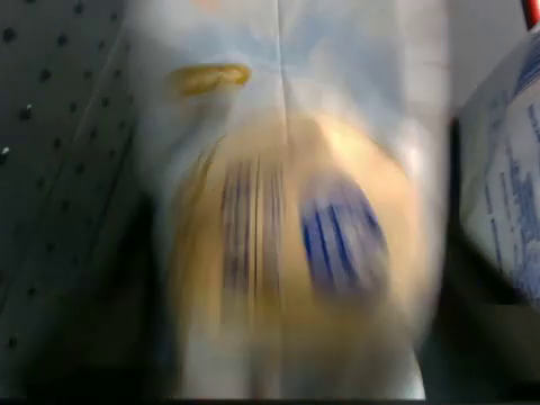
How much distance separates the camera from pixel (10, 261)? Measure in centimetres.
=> 16.6 cm.
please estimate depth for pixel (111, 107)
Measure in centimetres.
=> 23.8 cm.
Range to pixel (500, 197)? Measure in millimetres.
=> 160 mm.
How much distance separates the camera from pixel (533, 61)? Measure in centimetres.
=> 15.6 cm.
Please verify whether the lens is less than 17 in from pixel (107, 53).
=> Yes.
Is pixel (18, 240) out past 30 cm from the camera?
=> No.
